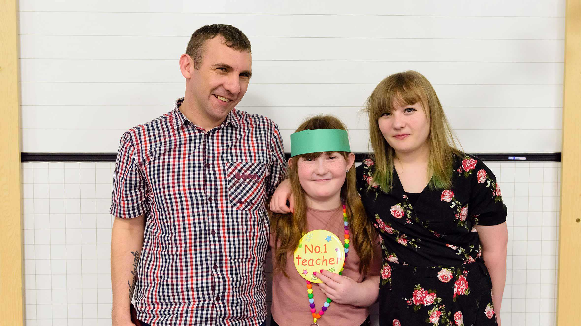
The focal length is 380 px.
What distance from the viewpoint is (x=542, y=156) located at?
191 centimetres

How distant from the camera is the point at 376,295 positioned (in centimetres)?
149

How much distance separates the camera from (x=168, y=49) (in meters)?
1.79

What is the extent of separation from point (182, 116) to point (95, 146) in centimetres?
67

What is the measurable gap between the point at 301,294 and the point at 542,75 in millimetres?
1575

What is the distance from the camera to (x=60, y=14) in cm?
176

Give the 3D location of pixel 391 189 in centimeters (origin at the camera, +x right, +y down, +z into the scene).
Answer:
(38, 10, 144)

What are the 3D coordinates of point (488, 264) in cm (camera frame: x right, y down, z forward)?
(77, 40, 150)

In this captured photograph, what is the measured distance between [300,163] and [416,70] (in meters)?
0.83

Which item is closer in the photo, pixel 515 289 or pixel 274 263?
pixel 274 263

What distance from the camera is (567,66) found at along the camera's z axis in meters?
1.87

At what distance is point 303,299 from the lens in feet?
4.75

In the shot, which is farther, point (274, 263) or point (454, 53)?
point (454, 53)

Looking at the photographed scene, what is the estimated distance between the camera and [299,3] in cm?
180

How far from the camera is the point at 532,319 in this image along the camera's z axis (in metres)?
1.96

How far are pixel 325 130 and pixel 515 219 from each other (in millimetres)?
1199

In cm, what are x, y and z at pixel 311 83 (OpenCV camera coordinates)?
(10, -38, 183)

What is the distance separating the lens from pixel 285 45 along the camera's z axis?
1.81 m

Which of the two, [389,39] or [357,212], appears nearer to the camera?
[357,212]

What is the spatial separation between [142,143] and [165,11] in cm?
74

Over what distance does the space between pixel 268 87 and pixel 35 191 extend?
1211 millimetres
